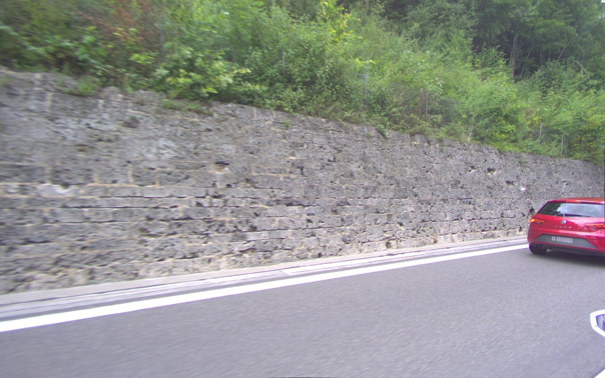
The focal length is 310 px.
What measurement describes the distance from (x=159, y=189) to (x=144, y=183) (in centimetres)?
25

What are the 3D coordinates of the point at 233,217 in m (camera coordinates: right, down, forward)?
(-1.35, 0.47, 5.82)

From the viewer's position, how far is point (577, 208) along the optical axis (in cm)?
600

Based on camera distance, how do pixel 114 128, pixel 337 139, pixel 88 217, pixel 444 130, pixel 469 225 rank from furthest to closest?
pixel 444 130
pixel 469 225
pixel 337 139
pixel 114 128
pixel 88 217

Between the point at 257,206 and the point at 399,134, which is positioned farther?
the point at 399,134

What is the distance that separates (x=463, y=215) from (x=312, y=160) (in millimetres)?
5569

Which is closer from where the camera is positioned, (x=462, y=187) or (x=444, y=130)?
(x=462, y=187)

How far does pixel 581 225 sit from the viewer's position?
5.94 m

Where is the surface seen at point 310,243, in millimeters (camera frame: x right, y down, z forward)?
(122, 1058, 6535)

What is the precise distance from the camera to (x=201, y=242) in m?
5.38

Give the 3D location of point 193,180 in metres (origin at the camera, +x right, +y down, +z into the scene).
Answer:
(-2.03, -0.20, 5.63)

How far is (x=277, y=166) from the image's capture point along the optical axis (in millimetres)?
6571

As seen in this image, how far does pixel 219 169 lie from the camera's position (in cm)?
593

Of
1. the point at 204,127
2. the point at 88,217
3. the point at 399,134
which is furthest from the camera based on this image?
the point at 399,134

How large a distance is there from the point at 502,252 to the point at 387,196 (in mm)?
2803

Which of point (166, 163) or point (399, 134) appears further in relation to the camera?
point (399, 134)

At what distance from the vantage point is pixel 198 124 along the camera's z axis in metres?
5.87

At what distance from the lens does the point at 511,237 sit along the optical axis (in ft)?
22.3

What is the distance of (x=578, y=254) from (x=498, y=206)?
5246 mm

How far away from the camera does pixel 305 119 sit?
285 inches

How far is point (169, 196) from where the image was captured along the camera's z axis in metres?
5.34

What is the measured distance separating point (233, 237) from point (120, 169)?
7.09 ft

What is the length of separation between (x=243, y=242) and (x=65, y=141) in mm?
3193
